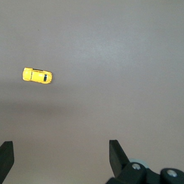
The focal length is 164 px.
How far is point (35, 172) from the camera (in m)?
0.65
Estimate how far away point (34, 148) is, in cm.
64.1
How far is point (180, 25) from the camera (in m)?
0.58
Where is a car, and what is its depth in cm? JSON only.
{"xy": [37, 75], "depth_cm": 57.1}
